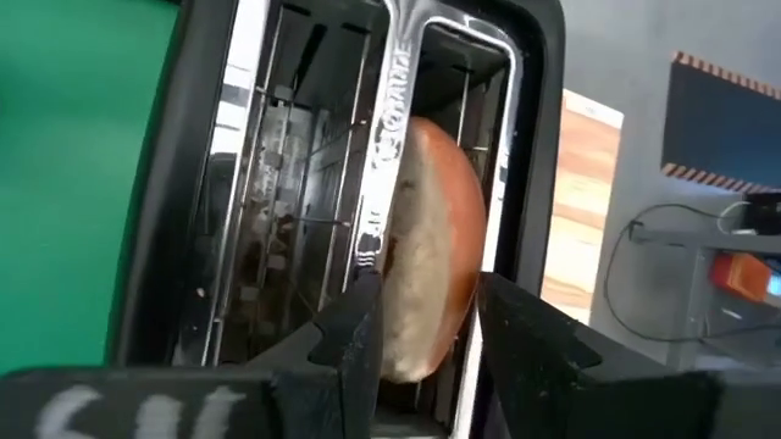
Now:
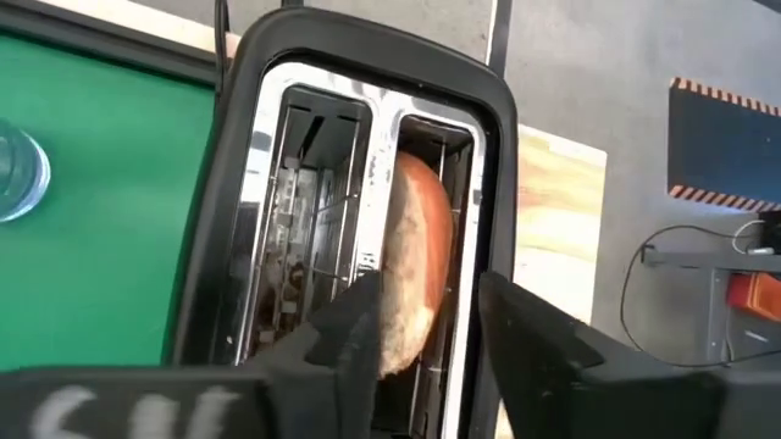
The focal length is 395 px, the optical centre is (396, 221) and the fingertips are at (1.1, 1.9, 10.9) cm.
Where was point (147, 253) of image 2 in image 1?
[94, 210]
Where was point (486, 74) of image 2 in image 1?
out of view
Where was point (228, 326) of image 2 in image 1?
[198, 276]
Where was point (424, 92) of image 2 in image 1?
out of view
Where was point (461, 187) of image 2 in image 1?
[490, 123]
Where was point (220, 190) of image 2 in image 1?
[183, 124]
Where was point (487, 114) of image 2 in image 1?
[528, 28]
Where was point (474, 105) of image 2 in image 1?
[512, 18]
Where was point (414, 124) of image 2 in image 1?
[438, 39]
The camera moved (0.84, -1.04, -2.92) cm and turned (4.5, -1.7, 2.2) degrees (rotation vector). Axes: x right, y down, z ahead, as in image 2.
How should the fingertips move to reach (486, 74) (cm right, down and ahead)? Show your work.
In image 1: out of view, so can't triangulate
Depth: about 17.1 cm
Right of the camera = (x - centre x) * depth / focal length = (486 - 396) * 17.1 / 395 = 3.9 cm
Down from the camera = (y - centre y) * depth / focal length = (74 - 221) * 17.1 / 395 = -6.4 cm
From the fingertips = (right, down, depth) - fingertips = (3.9, -6.4, 17.1) - (1.1, 1.9, 10.9) = (2.8, -8.3, 6.2) cm
Would closing now pinch that exact spot? no
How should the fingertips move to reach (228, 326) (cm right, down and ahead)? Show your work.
In image 1: (198, 276)
Lens distortion: small
With the camera's turn undone = (198, 276) rotated by (-4.5, 1.7, -2.2) degrees = (212, 314)
Shift in x = 212 - 228 = -16 px
Pixels from centre = 212 - 396 = -184 px
Depth = (focal length * move right - pixels from centre * move ahead) / shift = (395 * 0.84 - (-184) * (-2.92)) / (-16) = (331.8 - 537.28) / (-16) = -205.48 / (-16) = 12.8 cm
Right of the camera = (x - centre x) * depth / focal length = (228 - 396) * 12.8 / 395 = -5.4 cm
Down from the camera = (y - centre y) * depth / focal length = (326 - 221) * 12.8 / 395 = 3.4 cm
From the fingertips = (right, down, depth) - fingertips = (-5.4, 3.4, 12.8) - (1.1, 1.9, 10.9) = (-6.5, 1.5, 1.9) cm
Would closing now pinch that exact spot? no
